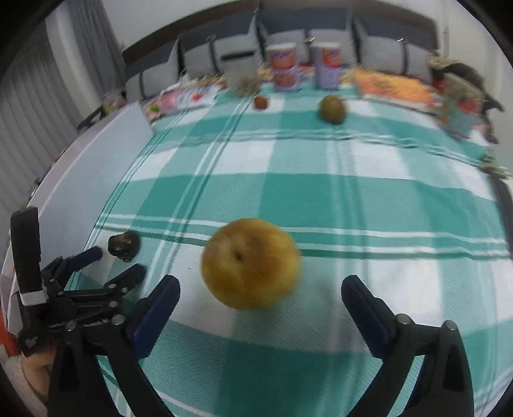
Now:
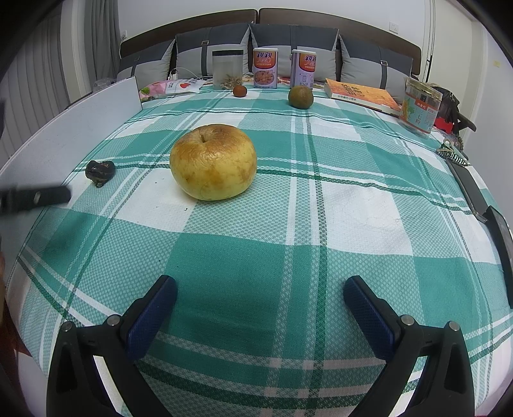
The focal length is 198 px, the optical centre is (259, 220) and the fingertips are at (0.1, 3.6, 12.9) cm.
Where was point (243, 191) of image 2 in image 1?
[287, 297]
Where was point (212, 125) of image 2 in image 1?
[243, 223]
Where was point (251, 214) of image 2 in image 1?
[297, 320]
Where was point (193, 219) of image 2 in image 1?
[238, 330]
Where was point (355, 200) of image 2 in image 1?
[402, 284]
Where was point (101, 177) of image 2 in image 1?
[127, 256]
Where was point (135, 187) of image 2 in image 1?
[168, 272]
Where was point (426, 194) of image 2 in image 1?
[469, 247]
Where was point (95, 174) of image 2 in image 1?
[120, 254]
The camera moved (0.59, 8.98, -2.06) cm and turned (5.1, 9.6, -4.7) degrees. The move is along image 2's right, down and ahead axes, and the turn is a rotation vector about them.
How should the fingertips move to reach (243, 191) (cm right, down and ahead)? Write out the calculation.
Same point in image 1: (287, 297)
Lens distortion: small
With the camera's turn undone = (287, 297) rotated by (-5.1, -9.6, 4.7) degrees = (247, 318)
Disparity in y = 318 - 191 = 127 px
Pixels from centre = 318 - 220 = 98 px
Depth = (focal length * move down - pixels from centre * move ahead) / disparity = (198 * 8.98 - 98 * (-2.06)) / 127 = (1778.04 - (-201.88)) / 127 = 1979.92 / 127 = 15.6 cm
Right of the camera = (x - centre x) * depth / focal length = (243 - 259) * 15.6 / 198 = -1.3 cm
Down from the camera = (y - centre y) * depth / focal length = (191 - 220) * 15.6 / 198 = -2.3 cm
From the fingertips = (right, down, depth) - fingertips = (-1.3, -2.3, 15.6) - (0.1, 3.6, 12.9) = (-1.4, -5.9, 2.7) cm
Between the fingers? no
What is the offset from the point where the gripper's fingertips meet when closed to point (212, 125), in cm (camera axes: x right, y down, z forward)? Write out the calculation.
Same point in image 1: (243, 223)
Lens distortion: too large to triangulate
Estimated depth ~ 13.9 cm
Right of the camera ~ -3.7 cm
Down from the camera ~ -7.4 cm
From the fingertips = (right, down, depth) - fingertips = (-3.7, -7.4, 13.9) - (0.1, 3.6, 12.9) = (-3.8, -11.0, 1.0) cm
Between the fingers? no
